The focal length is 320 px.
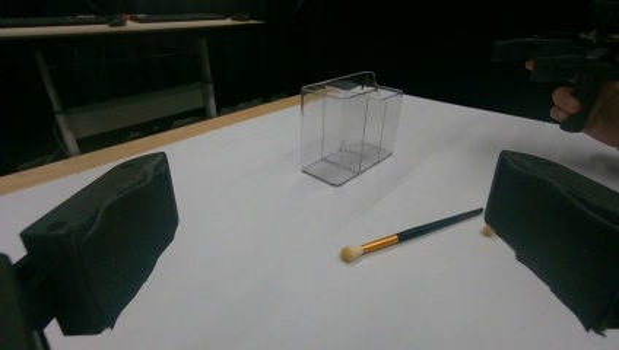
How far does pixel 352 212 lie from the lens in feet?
1.037

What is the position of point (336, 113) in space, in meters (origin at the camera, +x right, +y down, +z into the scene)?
(0.028, -0.064, 0.327)

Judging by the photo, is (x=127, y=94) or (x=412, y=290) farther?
(x=127, y=94)

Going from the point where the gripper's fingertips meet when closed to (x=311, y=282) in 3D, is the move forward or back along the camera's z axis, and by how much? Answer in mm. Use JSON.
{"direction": "forward", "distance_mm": 130}

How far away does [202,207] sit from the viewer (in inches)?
12.56

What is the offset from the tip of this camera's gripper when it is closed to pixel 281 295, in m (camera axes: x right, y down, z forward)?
(-0.025, 0.091, 0.119)

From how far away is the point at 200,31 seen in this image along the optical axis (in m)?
1.203

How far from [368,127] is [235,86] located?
6.101 feet

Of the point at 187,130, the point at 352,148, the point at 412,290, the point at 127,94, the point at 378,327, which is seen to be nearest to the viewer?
the point at 378,327

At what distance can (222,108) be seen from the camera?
80.55 inches

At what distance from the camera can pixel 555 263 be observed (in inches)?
2.70

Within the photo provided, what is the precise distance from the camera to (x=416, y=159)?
16.67 inches

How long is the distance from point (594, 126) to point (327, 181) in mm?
351

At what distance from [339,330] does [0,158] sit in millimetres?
2110

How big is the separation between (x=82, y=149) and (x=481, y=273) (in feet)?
6.032

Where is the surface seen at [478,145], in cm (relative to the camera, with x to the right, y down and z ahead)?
(25.0, -4.5, 46.9)

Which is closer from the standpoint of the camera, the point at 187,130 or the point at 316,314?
the point at 316,314

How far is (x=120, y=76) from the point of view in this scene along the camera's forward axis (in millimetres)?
1657

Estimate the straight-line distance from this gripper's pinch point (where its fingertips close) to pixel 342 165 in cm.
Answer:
25.0

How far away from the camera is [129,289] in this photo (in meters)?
0.067

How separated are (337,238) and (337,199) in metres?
0.063

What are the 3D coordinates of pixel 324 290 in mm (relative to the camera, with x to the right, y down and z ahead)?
(11, 84, 231)

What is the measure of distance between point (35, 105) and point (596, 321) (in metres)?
1.941

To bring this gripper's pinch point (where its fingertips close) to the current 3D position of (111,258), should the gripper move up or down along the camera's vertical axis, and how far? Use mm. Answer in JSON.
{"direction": "down", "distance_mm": 21}

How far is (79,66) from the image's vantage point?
1.516m

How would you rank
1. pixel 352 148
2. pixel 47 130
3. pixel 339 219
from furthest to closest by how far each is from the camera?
pixel 47 130, pixel 352 148, pixel 339 219

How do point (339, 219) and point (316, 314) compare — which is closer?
point (316, 314)
